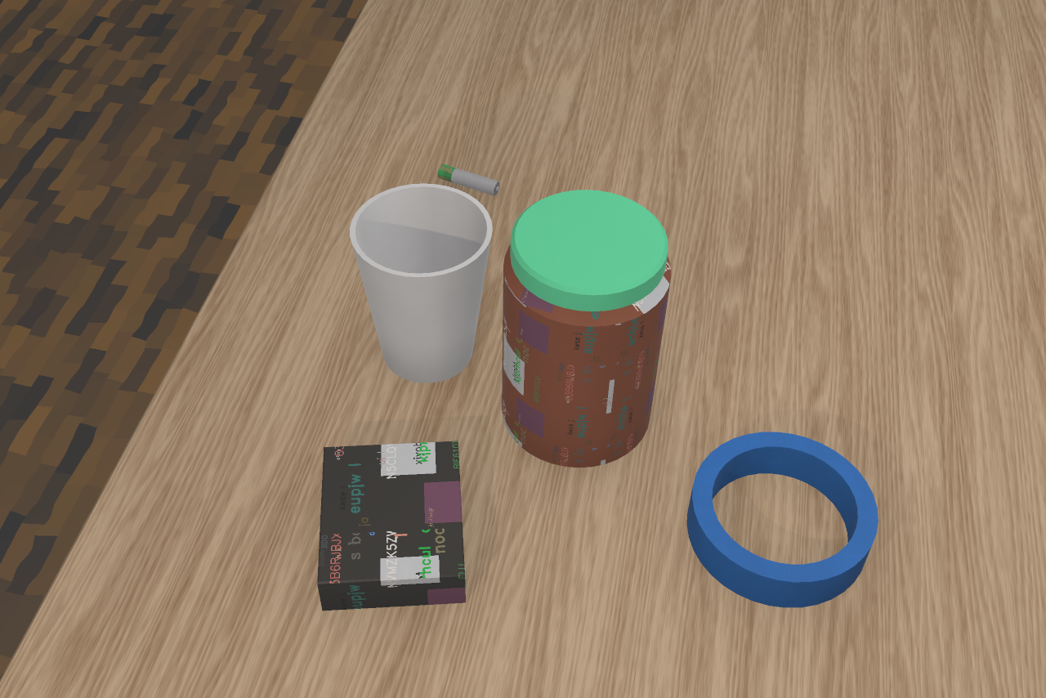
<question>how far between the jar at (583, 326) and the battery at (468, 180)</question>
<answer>About 0.279 m</answer>
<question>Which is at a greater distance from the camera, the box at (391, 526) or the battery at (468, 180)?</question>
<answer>The battery</answer>
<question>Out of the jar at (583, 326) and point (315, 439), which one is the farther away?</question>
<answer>Point (315, 439)</answer>
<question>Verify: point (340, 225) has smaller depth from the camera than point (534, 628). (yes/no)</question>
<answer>No</answer>
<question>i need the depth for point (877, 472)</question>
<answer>About 0.677 m</answer>
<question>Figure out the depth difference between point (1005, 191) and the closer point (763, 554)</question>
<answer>About 0.215 m</answer>
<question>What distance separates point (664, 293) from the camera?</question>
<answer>About 0.604 m</answer>
